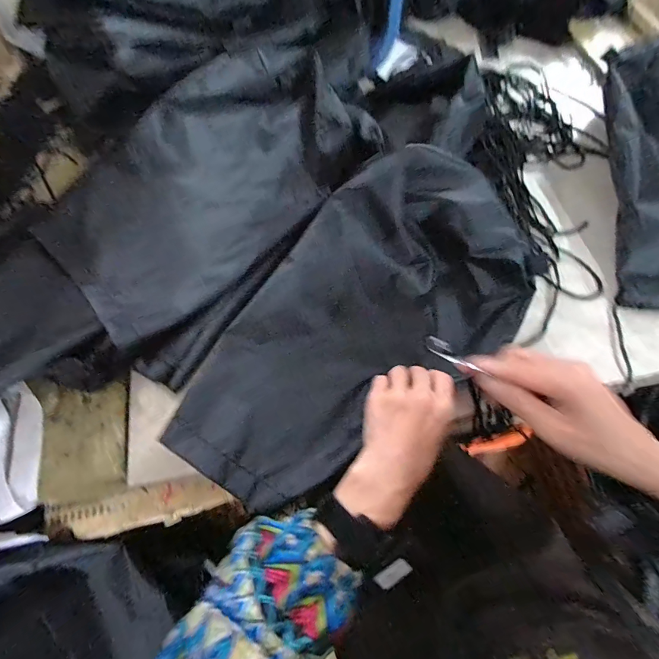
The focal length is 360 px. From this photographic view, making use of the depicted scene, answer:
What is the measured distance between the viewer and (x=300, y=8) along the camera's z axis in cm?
47.7

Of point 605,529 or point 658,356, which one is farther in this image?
point 658,356

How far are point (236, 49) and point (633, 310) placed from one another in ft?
1.956

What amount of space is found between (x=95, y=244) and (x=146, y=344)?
0.633 ft

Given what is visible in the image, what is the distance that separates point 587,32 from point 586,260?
0.482m

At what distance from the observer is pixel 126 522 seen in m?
0.601

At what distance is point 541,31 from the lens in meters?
0.643

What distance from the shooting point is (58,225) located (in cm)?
48.6

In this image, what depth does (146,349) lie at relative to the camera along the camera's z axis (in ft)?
1.325

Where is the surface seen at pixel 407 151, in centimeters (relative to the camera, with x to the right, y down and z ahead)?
(8.2, -18.6, 37.6)

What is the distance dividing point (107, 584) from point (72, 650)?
84mm

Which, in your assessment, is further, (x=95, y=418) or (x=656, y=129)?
(x=656, y=129)

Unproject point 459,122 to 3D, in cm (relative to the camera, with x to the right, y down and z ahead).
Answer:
(15.6, -24.9, 43.4)

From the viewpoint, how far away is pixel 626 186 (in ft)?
1.503

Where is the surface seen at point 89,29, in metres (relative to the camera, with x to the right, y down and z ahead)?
(-0.338, -0.422, 0.507)

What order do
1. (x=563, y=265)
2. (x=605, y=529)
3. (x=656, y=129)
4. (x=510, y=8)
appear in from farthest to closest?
(x=510, y=8) > (x=656, y=129) > (x=563, y=265) > (x=605, y=529)

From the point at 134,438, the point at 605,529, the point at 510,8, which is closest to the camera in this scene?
the point at 605,529

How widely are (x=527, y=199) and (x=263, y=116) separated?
38.5 cm

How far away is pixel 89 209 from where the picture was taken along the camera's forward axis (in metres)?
0.494

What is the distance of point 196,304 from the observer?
0.423 metres

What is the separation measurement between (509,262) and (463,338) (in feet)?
0.315

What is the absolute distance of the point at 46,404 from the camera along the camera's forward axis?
430mm

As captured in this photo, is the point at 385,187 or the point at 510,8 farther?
the point at 510,8
